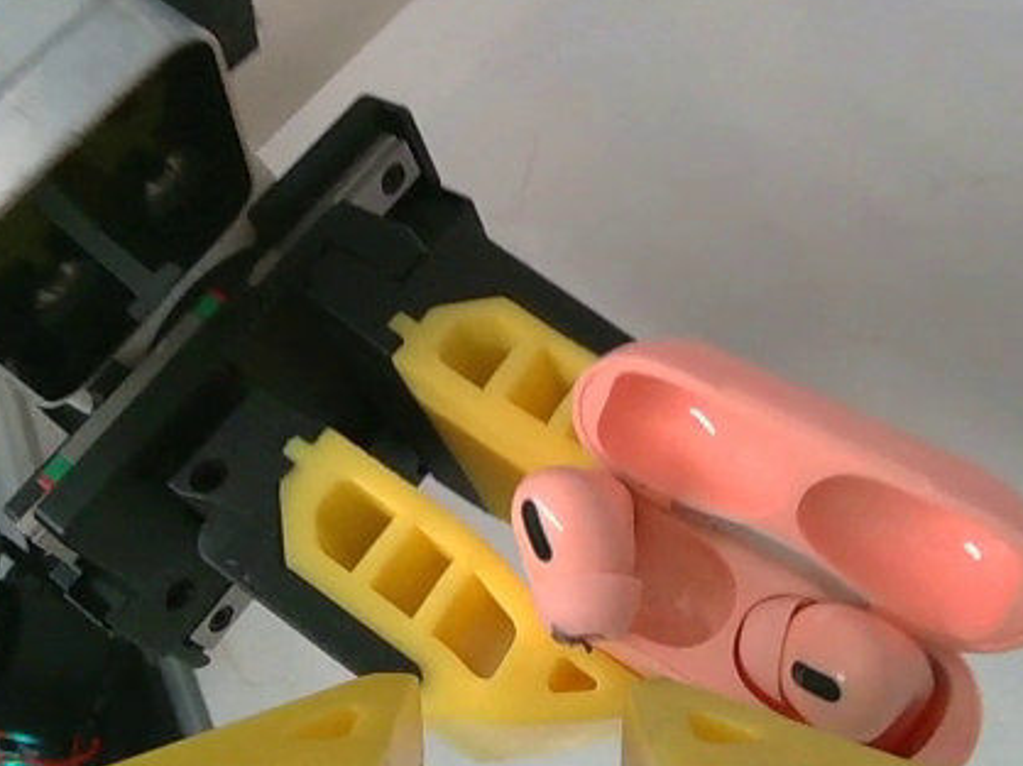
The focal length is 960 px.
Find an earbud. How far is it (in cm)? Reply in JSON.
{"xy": [571, 512], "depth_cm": 11.7}
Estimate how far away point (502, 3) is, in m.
0.546
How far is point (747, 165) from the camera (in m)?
0.406
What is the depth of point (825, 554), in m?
0.114
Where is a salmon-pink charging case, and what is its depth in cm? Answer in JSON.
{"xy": [918, 534], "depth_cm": 10.8}
